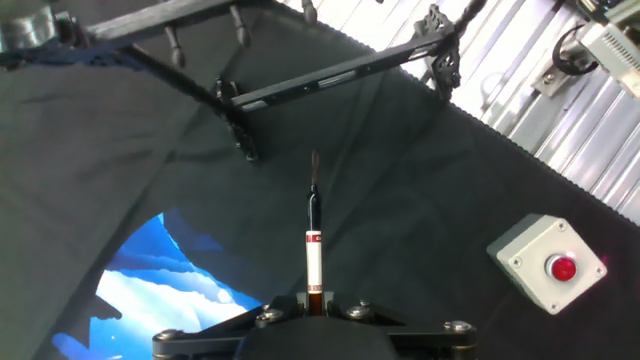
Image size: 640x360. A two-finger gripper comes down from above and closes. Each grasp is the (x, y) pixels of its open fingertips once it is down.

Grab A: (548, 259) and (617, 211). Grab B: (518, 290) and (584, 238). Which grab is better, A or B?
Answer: B

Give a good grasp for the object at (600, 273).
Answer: [[519, 291], [584, 238]]

